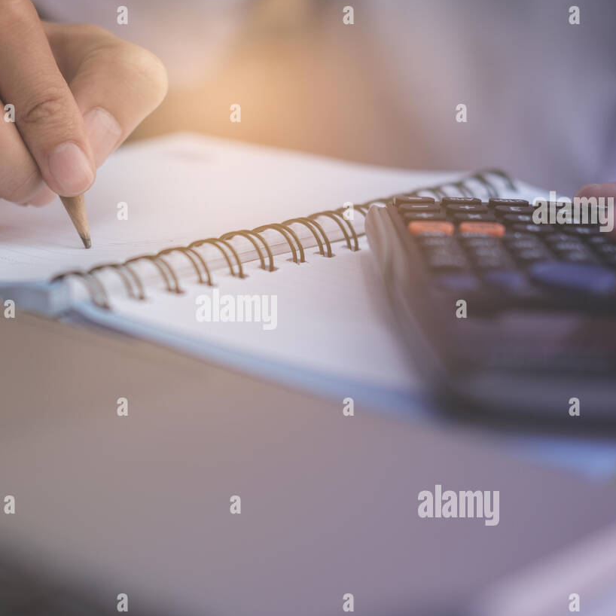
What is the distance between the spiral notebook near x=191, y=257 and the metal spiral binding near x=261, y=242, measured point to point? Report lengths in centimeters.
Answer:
2.9
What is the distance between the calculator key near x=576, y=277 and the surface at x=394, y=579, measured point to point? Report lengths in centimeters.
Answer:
11.3
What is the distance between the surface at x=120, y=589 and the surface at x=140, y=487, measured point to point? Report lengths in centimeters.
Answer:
2.7
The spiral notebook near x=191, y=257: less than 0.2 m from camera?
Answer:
No
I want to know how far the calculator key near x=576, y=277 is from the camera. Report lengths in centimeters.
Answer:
30.7
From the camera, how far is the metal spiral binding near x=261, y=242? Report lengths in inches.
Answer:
14.3
